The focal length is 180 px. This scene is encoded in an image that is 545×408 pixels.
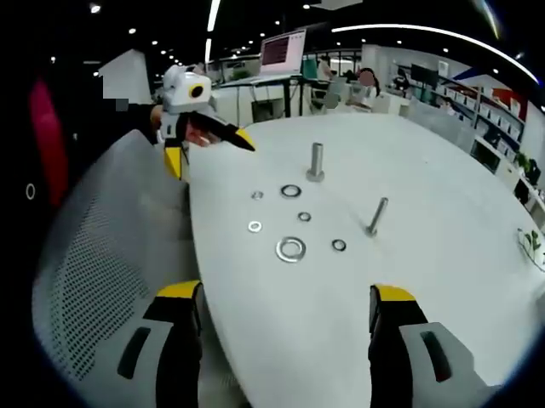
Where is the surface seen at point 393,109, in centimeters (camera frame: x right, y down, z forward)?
(231.1, -198.4, 266.8)

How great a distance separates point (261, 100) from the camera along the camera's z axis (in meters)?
1.979

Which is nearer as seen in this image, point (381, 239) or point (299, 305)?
point (299, 305)

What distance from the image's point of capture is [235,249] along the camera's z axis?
21.8 centimetres

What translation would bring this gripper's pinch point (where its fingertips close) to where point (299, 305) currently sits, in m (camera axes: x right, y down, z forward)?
(0.017, 0.037, 0.037)

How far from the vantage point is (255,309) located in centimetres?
16.1

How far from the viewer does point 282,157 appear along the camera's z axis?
39.6 cm

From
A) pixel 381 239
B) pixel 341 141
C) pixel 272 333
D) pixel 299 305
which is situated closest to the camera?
pixel 272 333

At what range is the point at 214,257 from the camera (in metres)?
0.211

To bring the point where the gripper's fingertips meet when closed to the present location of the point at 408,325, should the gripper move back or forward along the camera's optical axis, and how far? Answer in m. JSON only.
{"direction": "back", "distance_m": 0.075}

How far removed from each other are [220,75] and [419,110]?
11.854 feet

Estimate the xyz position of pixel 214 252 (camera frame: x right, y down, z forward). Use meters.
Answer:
(-0.082, 0.057, 0.215)

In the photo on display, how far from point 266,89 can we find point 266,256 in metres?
2.207

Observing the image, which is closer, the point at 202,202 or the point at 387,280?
the point at 387,280

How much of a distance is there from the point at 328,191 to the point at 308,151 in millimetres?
161

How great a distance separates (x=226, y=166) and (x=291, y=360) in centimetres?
37.2

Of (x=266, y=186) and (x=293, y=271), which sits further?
(x=266, y=186)

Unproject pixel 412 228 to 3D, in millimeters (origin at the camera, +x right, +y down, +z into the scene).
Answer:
(208, 31, 223)

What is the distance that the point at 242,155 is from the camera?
41.3cm

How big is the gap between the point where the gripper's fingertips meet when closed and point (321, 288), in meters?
0.069

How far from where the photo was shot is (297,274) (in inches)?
7.49

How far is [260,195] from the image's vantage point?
0.297 meters

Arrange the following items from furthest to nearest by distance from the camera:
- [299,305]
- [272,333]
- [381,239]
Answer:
[381,239] > [299,305] > [272,333]

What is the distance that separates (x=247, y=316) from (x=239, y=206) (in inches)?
6.68

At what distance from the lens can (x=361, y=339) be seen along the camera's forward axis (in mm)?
126

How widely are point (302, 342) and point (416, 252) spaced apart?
7.47 inches

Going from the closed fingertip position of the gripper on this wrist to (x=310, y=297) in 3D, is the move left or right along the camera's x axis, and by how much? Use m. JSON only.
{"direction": "right", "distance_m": 0.029}
